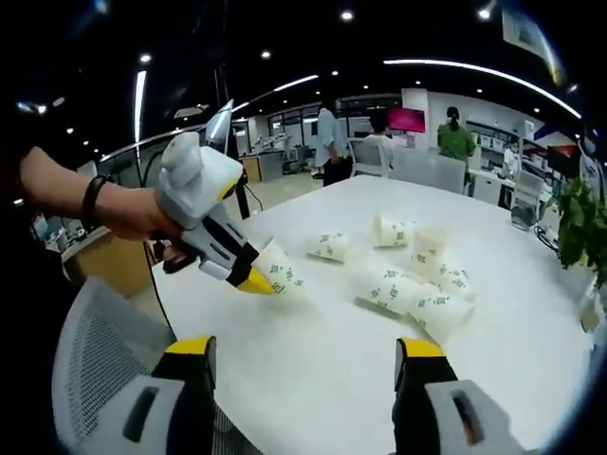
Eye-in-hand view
From the lens, the surface at column 280, row 167 is about four hundred eighty-one centimetres away.
From the lens, the surface at column 362, row 393 is about seventeen centimetres away.
The distance between the camera and the surface at column 363, row 255 comes out to forty-one centimetres.
Comparing how far the surface at column 251, row 251 and the surface at column 455, row 149 are from the camera, the farther is the surface at column 455, row 149.
The distance separating the surface at column 339, row 220 and the surface at column 362, row 393 is roughly forty-eight centimetres.
distance from the surface at column 455, row 149 to the surface at column 280, row 167 is roughly four hundred ten centimetres
The estimated depth of the surface at column 339, row 220 from the camera is fifty-eight centimetres.
